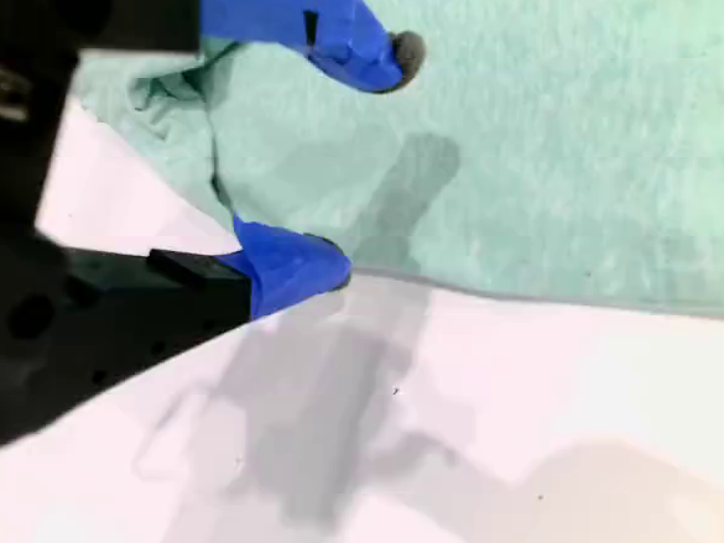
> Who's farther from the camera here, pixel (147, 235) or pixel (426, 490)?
pixel (147, 235)
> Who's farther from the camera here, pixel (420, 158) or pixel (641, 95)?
pixel (420, 158)
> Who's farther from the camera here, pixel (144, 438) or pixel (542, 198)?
pixel (144, 438)
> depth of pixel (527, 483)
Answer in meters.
approx. 0.131 m
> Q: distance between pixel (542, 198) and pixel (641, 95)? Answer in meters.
approx. 0.037 m
